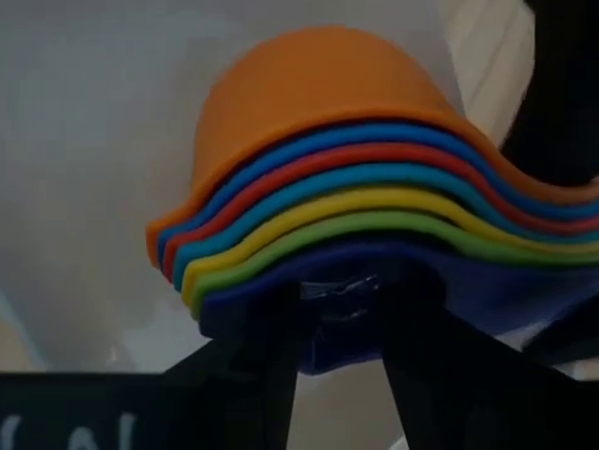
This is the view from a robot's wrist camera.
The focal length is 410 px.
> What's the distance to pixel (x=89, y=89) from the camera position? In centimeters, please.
Maybe 12.2 cm.
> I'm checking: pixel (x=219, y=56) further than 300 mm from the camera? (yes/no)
No.
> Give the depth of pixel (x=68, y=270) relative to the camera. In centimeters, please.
Roughly 12.4 cm from the viewpoint.
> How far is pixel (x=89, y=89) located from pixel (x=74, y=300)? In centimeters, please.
Roughly 6.4 cm.
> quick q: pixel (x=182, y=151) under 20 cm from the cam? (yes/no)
Yes.
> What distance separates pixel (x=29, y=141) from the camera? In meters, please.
I'd say 0.116 m.
